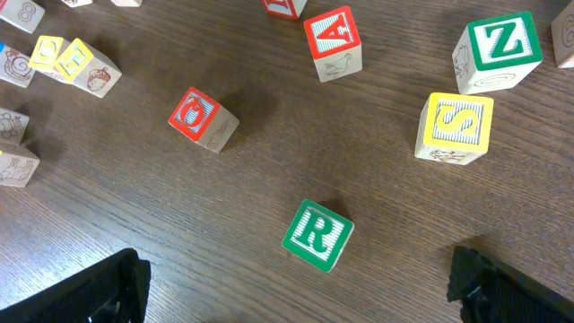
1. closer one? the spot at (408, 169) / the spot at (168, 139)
the spot at (408, 169)
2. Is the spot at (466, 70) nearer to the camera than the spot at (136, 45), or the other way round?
the spot at (466, 70)
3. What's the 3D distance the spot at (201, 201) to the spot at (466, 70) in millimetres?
192 millimetres
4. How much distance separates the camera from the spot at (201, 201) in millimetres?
214 millimetres
